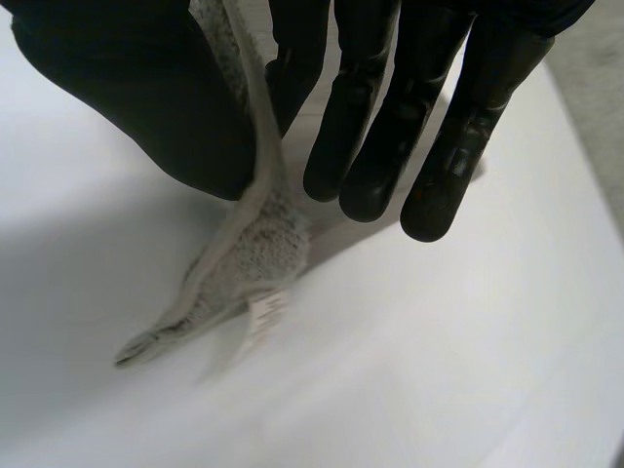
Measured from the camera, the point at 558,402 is 17.3 in away.
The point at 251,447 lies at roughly 11.1 in from the camera.
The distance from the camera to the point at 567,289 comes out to 19.8 in.
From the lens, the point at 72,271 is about 9.9 in away.
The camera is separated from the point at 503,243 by 18.8 in.
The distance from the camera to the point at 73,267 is 10.0 in.
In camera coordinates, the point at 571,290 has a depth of 19.9 in.
